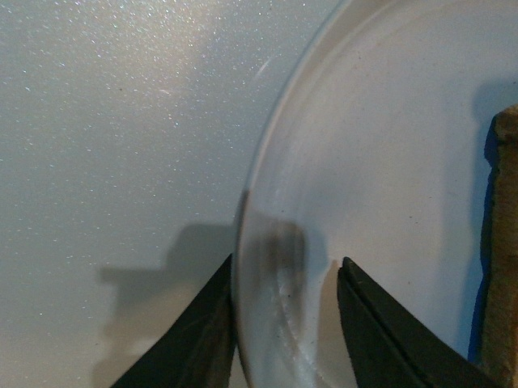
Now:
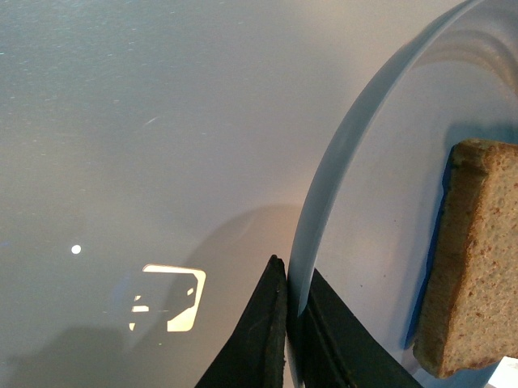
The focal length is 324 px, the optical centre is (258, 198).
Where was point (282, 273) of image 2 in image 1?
on the gripper
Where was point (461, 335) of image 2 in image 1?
out of view
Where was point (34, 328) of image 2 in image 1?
out of view
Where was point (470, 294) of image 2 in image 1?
out of view
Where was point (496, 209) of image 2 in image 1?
out of view
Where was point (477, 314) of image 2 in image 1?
out of view
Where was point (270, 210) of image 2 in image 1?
out of view
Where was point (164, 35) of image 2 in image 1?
out of view
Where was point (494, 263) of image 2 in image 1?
out of view
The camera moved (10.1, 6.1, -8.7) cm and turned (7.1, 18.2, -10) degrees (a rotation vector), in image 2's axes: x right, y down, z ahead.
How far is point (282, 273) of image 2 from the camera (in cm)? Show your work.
In image 1: it moves with the camera, so can't triangulate
Depth by eye ≈ 8.9 cm
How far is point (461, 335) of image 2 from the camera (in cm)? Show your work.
In image 1: out of view, so can't triangulate
Depth by eye ≈ 14.5 cm
